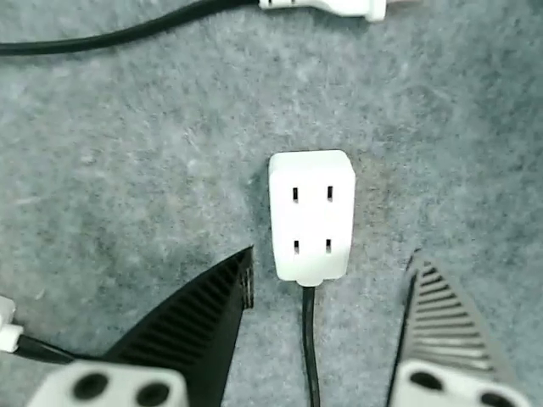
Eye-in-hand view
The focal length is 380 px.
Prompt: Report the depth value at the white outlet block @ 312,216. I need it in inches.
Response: Seen from the camera, the white outlet block @ 312,216 lies at a depth of 5 in.

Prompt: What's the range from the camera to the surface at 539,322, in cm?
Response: In this image, the depth of the surface at 539,322 is roughly 18 cm.

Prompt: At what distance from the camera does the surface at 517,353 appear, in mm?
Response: Measured from the camera, the surface at 517,353 is 188 mm away.

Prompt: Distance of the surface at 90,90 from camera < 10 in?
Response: Yep.

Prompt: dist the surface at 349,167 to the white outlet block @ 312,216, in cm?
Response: Between the surface at 349,167 and the white outlet block @ 312,216, the distance is 2 cm.

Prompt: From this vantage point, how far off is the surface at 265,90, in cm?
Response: Looking through the camera, the surface at 265,90 is about 14 cm away.

